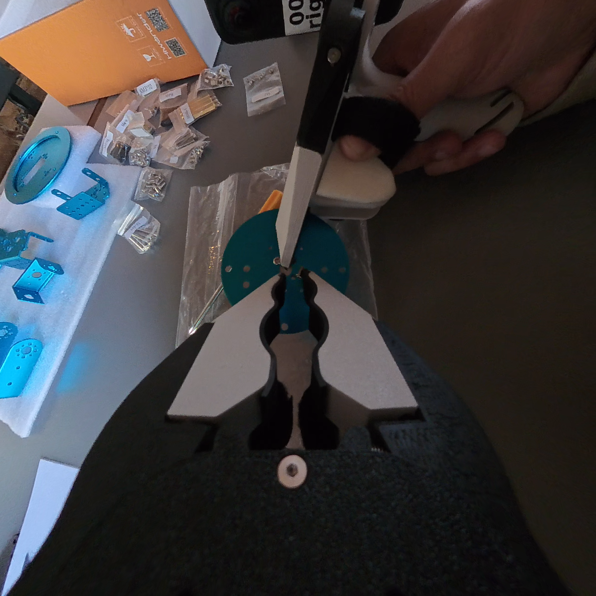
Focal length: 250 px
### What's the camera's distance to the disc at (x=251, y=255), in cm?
15.7 cm

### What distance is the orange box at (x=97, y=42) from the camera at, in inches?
11.2 in

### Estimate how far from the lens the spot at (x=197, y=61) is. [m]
0.286 m

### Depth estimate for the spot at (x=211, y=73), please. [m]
0.286 m

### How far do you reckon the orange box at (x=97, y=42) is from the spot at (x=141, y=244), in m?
0.245 m

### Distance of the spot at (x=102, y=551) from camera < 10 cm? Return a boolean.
True

